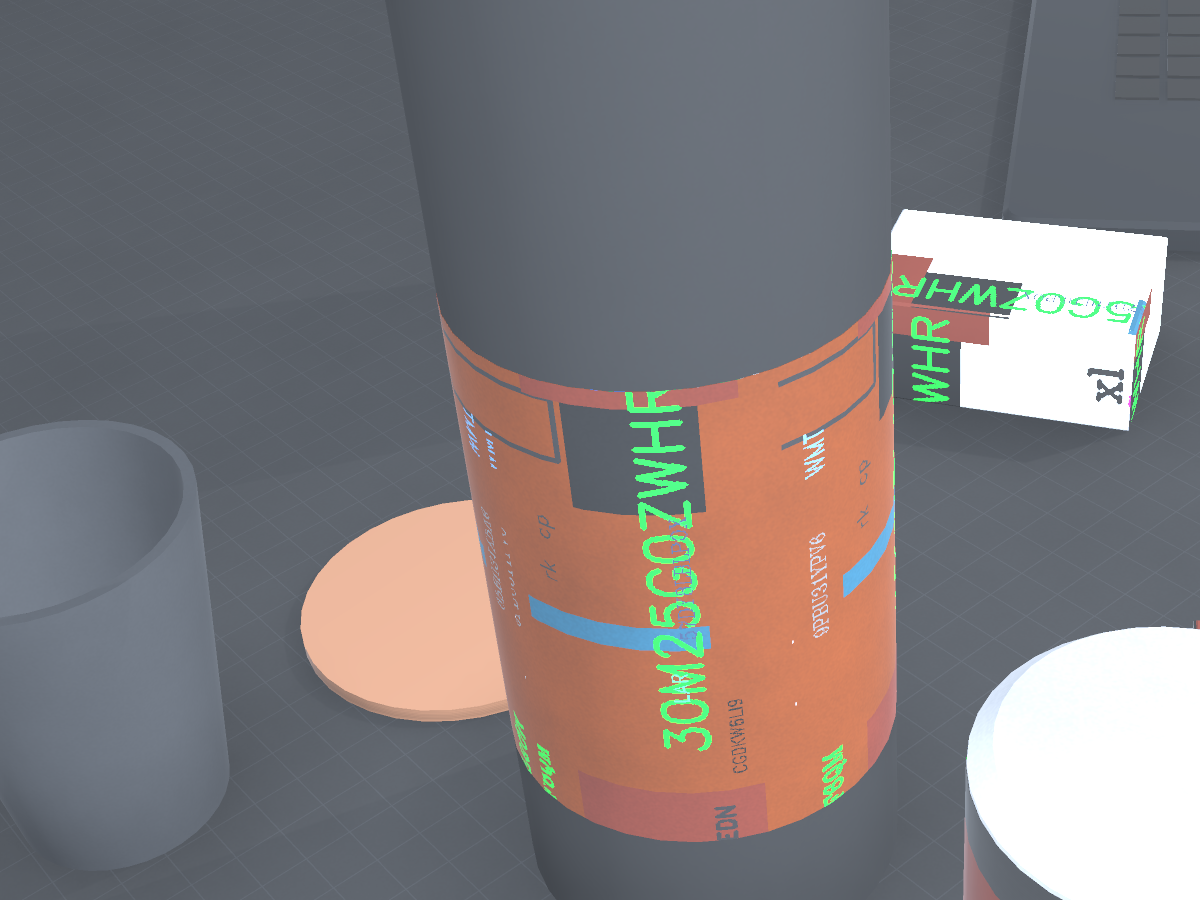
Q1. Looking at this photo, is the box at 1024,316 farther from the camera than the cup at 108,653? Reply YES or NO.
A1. YES

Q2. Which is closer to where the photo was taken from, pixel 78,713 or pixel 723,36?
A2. pixel 723,36

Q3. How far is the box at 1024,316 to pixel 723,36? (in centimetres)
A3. 28.3 centimetres

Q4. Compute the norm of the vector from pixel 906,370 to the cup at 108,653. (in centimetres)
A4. 27.0 centimetres

